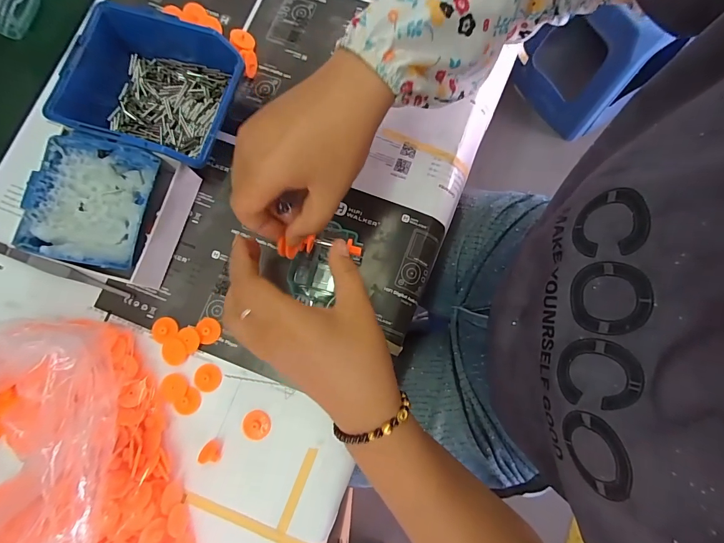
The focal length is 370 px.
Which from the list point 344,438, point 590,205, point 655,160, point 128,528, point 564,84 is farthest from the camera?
point 564,84

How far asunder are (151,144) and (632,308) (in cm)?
32.8

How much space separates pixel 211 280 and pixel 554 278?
268mm

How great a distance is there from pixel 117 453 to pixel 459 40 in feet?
1.24

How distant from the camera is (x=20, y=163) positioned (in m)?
0.34

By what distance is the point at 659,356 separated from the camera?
0.546ft

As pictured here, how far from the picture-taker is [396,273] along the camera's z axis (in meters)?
0.32

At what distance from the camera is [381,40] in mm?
216

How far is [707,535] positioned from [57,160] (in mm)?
449

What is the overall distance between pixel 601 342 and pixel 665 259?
0.162 feet

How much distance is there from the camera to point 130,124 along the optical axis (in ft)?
1.09

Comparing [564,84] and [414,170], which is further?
[564,84]

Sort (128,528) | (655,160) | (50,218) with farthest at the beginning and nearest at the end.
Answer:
(50,218) > (128,528) > (655,160)

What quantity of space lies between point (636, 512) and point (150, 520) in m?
0.30

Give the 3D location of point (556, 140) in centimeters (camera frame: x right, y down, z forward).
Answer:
(57.2, -38.7, 107.7)

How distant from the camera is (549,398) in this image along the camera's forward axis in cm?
21.0

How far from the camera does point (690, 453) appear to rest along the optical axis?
143 millimetres

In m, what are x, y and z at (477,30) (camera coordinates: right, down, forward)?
(0.073, -0.153, 0.232)

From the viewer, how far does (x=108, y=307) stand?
316 millimetres

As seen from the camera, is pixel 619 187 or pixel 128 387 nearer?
pixel 619 187

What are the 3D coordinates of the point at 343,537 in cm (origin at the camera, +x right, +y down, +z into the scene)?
(-3.1, 44.8, 61.3)

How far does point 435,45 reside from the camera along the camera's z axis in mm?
226

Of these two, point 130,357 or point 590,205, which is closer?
point 590,205
